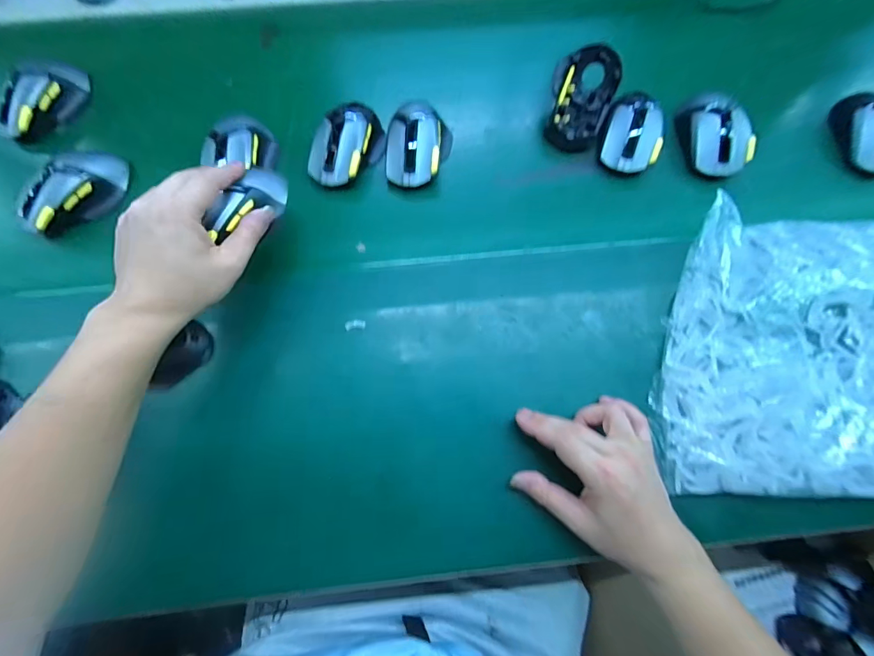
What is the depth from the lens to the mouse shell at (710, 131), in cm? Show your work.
Opposite edges: (715, 92), (715, 179)
Real span across the line of sight: about 10.7 cm
Span in pixels = 179 - 92 = 87 px
Focal length: about 390 px
Depth = focal length * real span / span in pixels = 390 * 10.7 / 87 = 48.0 cm
